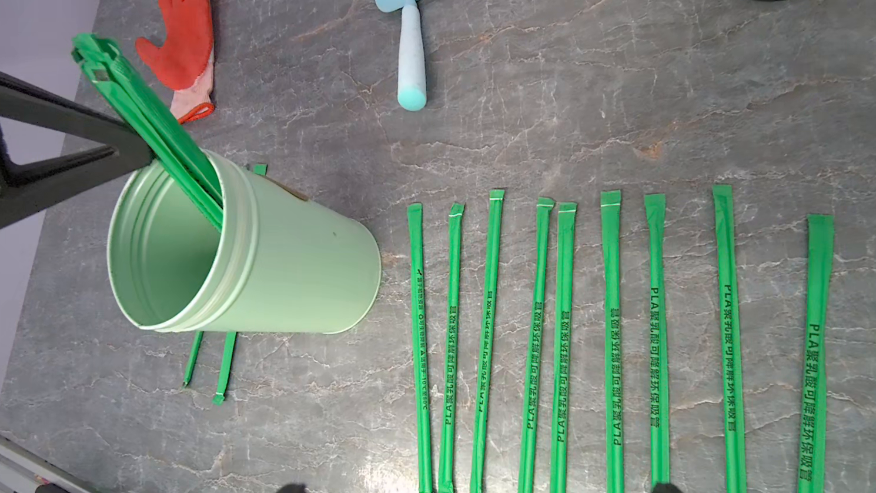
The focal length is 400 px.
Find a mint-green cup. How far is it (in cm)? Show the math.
Location: (284, 272)
Edge pixels: (243, 330), (245, 170)
Size in the image = √((245 − 243)² + (330 − 170)²) = 160 px
Real size ≈ 10.0 cm
Distance from the camera = focal length × real size ÷ size in the image = 400 × 10.0 ÷ 160 = 25.0 cm
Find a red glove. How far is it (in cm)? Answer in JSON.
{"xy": [179, 61], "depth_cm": 48.9}
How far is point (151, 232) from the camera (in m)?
0.263
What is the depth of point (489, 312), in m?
0.323
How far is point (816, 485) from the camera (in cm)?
24.2
